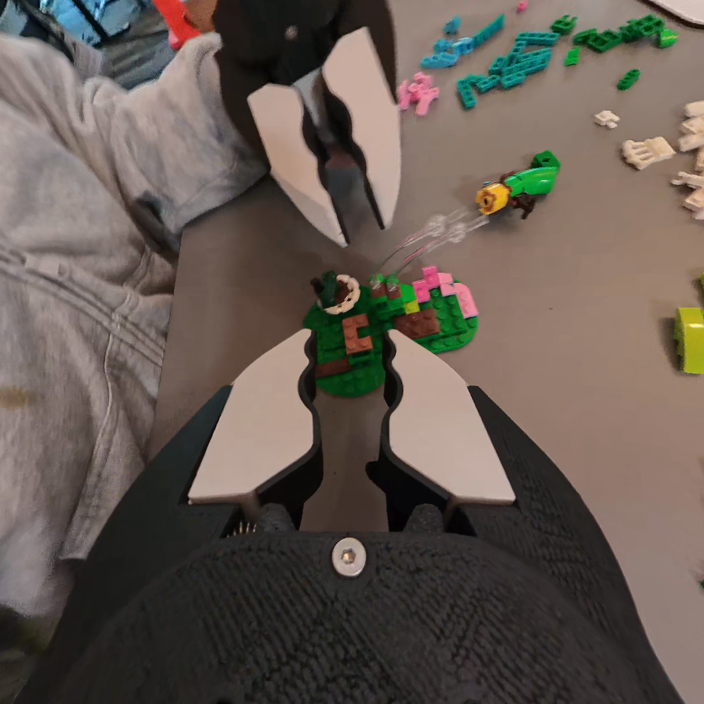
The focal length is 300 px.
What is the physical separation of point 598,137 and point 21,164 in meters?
0.36

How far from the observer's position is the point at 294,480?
0.07 m

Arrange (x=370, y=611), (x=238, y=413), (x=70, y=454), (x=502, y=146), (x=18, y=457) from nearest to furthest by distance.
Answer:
(x=370, y=611) → (x=238, y=413) → (x=18, y=457) → (x=70, y=454) → (x=502, y=146)

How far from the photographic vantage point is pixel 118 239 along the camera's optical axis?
0.22m

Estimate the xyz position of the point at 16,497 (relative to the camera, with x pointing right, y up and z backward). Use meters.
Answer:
(-0.150, -0.065, -0.132)

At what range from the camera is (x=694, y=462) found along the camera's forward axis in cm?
13.2

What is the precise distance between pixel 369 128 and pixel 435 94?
16.8cm

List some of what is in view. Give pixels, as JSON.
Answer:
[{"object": "white ring", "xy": [348, 301]}]

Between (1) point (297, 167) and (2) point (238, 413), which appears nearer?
(2) point (238, 413)

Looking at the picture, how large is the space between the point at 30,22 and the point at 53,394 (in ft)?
9.62

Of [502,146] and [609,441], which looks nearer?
[609,441]

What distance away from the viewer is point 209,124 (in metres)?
0.24

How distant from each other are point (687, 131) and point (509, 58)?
145 millimetres

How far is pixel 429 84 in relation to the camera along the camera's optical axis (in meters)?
0.26

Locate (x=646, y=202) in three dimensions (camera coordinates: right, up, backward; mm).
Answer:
(177, 90, -178)

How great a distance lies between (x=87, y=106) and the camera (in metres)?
0.26

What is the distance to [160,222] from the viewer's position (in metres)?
0.29

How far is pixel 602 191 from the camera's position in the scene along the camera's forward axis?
0.616 feet
